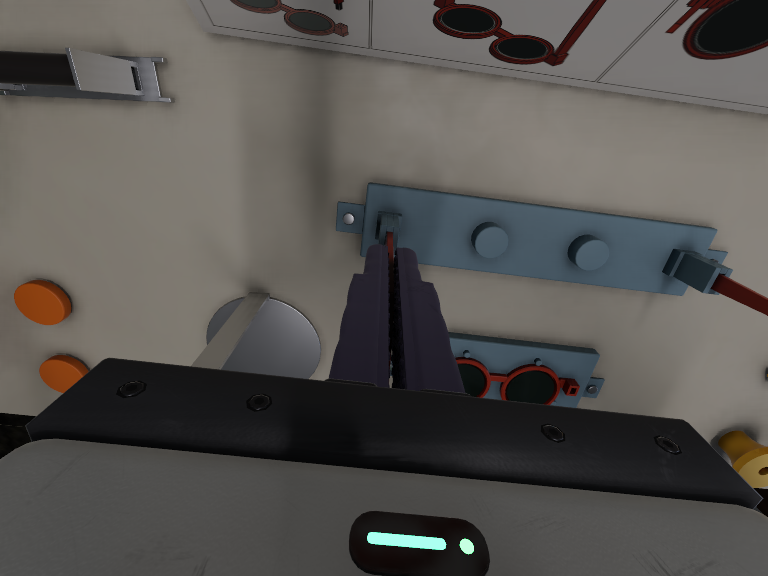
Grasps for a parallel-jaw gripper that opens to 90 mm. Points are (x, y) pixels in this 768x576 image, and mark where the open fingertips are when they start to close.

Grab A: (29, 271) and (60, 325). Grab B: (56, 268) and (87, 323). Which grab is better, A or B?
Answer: A

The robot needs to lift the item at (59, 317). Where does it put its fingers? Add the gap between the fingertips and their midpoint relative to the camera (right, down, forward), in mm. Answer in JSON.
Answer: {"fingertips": [[18, 270], [74, 327]], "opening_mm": 64, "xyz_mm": [-302, 11, 326]}

